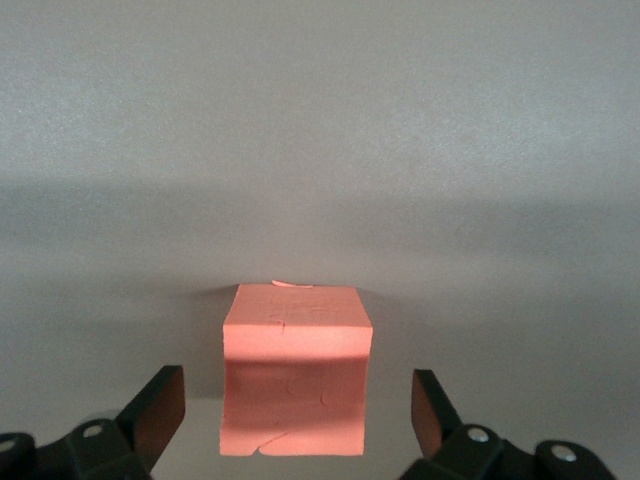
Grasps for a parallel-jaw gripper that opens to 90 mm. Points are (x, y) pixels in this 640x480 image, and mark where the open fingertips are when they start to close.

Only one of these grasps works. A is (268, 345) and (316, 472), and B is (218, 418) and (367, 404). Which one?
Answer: B

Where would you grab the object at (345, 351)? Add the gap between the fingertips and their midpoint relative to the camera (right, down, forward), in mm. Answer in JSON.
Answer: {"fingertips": [[209, 357], [378, 361]], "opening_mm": 80, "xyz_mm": [-13, 54, 183]}

